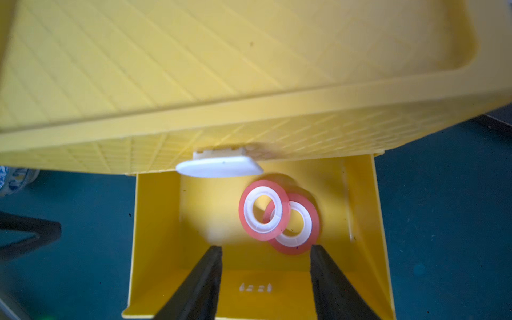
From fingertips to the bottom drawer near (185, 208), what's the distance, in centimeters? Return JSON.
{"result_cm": 13.1}

